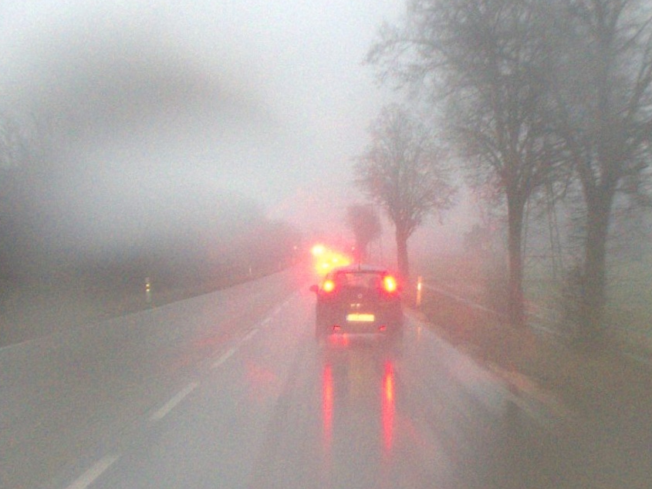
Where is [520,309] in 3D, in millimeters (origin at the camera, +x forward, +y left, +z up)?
(38706, -6071, -1929)

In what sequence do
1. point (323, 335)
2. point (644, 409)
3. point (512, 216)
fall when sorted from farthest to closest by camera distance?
point (512, 216) → point (323, 335) → point (644, 409)

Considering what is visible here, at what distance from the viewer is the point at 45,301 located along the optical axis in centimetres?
4319

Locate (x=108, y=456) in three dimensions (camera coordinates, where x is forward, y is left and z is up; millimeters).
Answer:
(9970, 1736, -1610)

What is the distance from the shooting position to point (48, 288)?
4338 cm

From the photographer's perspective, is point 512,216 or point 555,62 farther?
point 512,216

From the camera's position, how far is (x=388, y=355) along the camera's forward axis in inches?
881

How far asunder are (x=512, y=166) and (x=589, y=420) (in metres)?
27.1

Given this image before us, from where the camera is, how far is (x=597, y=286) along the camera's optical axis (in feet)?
90.2

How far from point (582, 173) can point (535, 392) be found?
1272 cm

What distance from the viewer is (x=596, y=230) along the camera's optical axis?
27503 millimetres

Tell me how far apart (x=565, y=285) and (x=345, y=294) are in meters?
6.99

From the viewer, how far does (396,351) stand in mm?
22384

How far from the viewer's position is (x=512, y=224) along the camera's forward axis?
1522 inches

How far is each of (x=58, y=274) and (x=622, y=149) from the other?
83.7 ft

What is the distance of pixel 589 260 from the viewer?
90.4 ft

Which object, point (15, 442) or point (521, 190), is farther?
point (521, 190)

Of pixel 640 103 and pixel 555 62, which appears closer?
pixel 555 62

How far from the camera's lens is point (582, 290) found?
27.3 m

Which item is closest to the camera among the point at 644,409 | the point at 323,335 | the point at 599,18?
the point at 644,409

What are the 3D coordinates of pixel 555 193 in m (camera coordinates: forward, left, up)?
(31.77, -5.88, 1.25)

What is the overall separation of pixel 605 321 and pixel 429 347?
6.60 m

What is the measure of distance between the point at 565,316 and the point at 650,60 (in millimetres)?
5774
